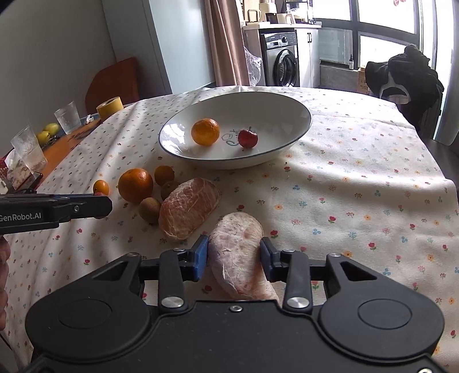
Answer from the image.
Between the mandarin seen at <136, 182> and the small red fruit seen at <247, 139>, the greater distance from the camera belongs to the small red fruit.
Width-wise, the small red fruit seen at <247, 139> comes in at 2.5 cm.
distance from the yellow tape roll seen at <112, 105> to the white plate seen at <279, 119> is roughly 48.4 cm
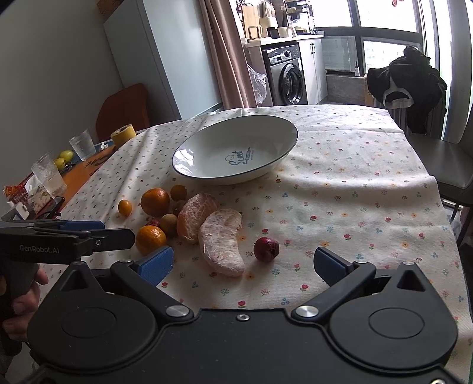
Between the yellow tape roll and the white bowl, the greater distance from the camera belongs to the yellow tape roll.
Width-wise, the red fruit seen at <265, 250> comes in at 2.5 cm.
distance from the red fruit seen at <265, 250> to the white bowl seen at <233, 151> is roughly 22.9 cm
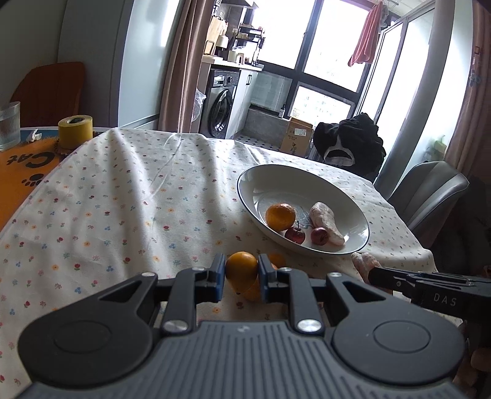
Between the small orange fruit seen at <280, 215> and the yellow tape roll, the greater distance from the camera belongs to the yellow tape roll.
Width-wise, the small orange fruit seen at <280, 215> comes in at 3.9 cm.
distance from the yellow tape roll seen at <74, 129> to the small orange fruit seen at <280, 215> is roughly 41.4 cm
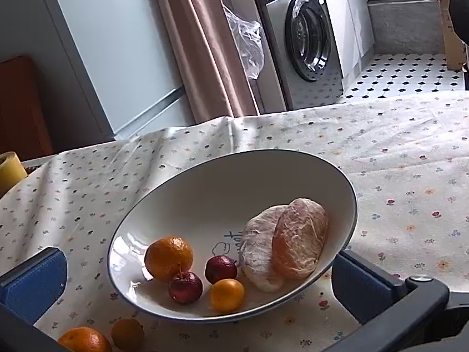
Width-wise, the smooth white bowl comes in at 20.0 cm.
